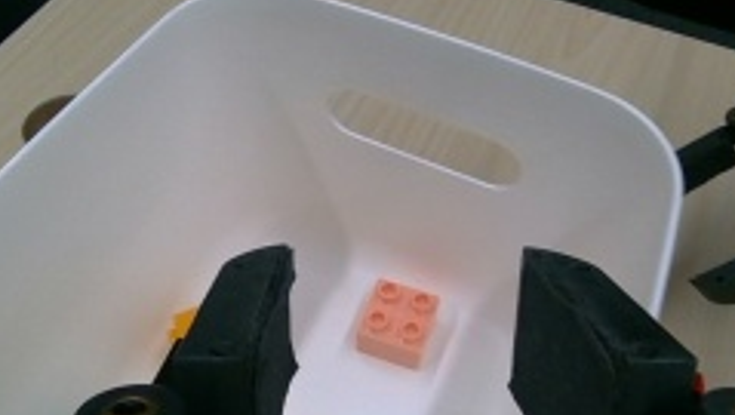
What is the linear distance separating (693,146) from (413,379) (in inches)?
6.56

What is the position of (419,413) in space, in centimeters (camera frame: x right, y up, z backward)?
(2.4, -9.5, -30.1)

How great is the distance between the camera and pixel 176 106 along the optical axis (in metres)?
0.26

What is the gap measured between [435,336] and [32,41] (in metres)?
0.34

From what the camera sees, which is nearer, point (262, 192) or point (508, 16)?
point (262, 192)

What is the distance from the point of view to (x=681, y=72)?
1.489ft

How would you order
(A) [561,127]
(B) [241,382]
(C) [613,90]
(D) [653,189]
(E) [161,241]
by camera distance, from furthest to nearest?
(C) [613,90] > (E) [161,241] > (A) [561,127] > (D) [653,189] > (B) [241,382]

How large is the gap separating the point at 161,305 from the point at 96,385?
0.04 metres

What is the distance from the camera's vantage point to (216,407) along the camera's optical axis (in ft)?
0.24

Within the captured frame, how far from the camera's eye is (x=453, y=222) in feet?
0.98

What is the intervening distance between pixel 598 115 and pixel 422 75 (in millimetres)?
63

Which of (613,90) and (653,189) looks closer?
(653,189)

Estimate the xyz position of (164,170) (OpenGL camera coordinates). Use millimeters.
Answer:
(-81, 14, -266)

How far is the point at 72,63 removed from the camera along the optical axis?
44.0cm

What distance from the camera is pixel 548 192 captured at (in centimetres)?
26.0

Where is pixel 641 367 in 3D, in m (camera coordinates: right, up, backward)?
(0.029, -0.017, -0.071)

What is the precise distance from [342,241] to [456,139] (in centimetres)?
11.1

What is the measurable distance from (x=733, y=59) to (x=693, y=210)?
0.468ft

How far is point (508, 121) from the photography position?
0.802ft

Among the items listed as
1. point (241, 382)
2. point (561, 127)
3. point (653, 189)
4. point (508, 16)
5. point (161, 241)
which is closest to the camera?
point (241, 382)

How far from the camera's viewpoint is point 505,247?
294mm

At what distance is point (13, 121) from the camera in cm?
40.9

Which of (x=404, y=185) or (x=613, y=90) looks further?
(x=613, y=90)
